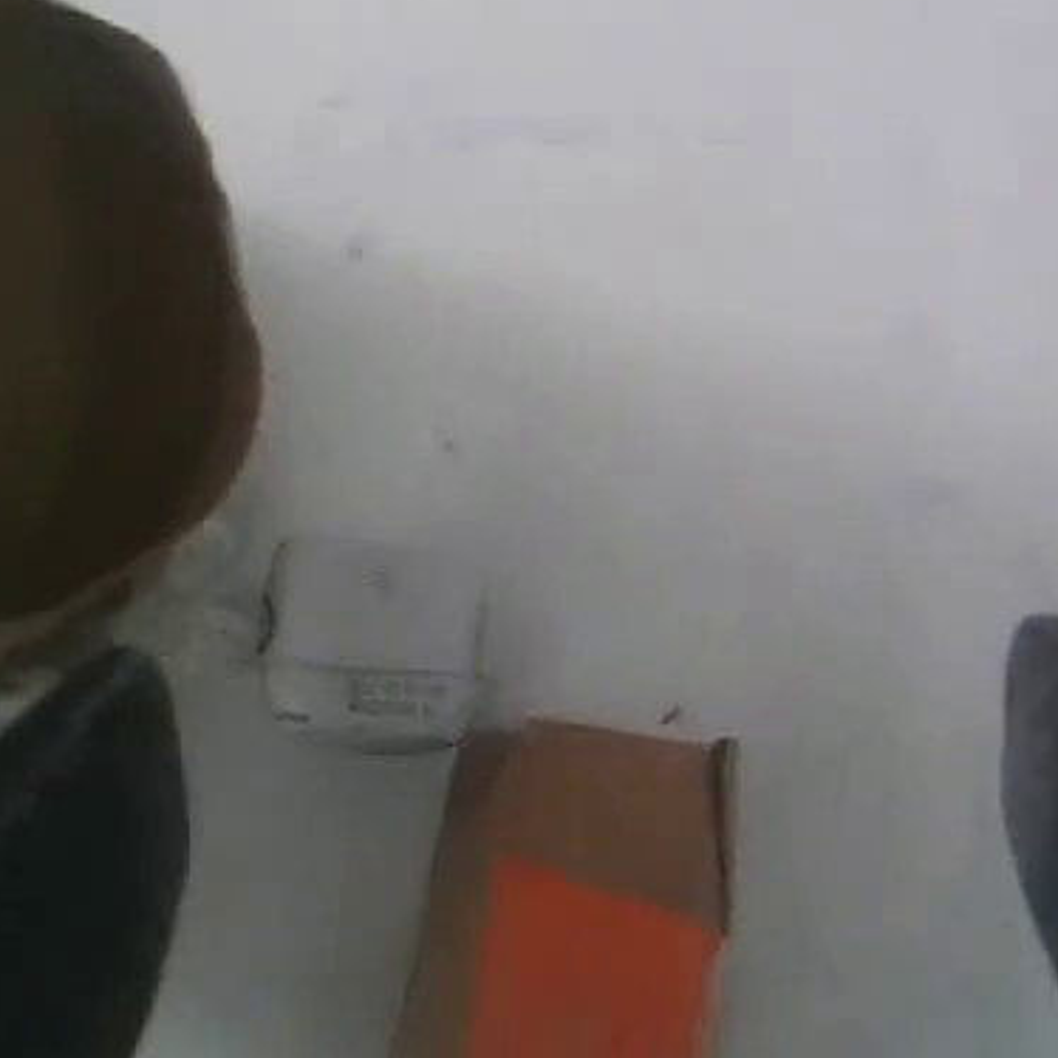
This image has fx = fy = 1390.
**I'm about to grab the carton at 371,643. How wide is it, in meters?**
0.047 meters

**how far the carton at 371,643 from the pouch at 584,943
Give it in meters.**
0.079 meters

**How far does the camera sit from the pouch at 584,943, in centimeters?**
26.4 centimeters

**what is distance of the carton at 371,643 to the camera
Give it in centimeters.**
30.7 centimeters

